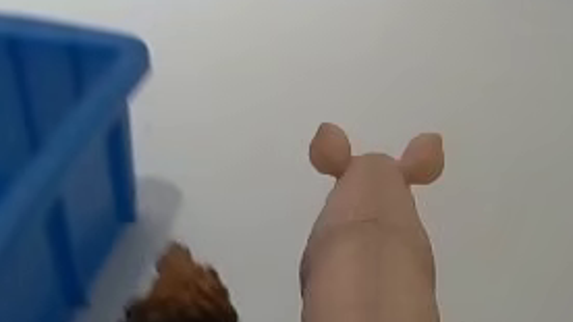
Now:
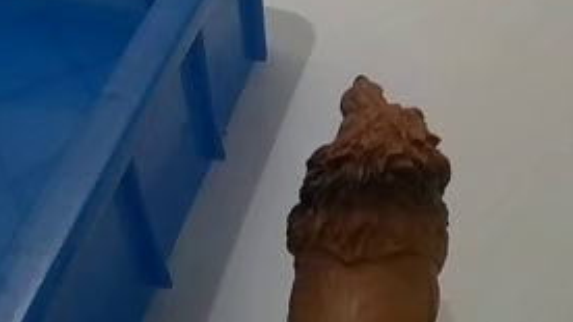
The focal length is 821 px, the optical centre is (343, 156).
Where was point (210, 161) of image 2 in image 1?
[74, 308]
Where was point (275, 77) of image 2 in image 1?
[141, 237]
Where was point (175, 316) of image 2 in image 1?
out of view
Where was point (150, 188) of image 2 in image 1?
out of view
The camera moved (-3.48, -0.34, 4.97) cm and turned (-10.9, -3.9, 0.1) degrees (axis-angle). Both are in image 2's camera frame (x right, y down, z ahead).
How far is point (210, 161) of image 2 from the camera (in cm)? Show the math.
Match in image 1: (74, 308)
Lens distortion: small
Without the rotation = (74, 308) rotated by (10.9, 3.9, -0.1) degrees = (139, 149)
Disparity in x = 139 - 210 = -71 px
Pixels from centre = 139 - 343 = -204 px
Depth = (focal length * move right - pixels from centre * move ahead) / disparity = (821 * (-3.48) - (-204) * 4.97) / (-71) = (-2857.08 - (-1013.88)) / (-71) = -1843.2 / (-71) = 26.0 cm
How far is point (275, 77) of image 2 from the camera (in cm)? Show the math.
Match in image 1: (141, 237)
Lens distortion: small
Without the rotation = (141, 237) rotated by (10.9, 3.9, -0.1) degrees = (200, 81)
Disparity in x = 200 - 275 = -75 px
Pixels from centre = 200 - 343 = -143 px
Depth = (focal length * move right - pixels from centre * move ahead) / disparity = (821 * (-3.48) - (-143) * 4.97) / (-75) = (-2857.08 - (-710.71)) / (-75) = -2146.37 / (-75) = 28.6 cm
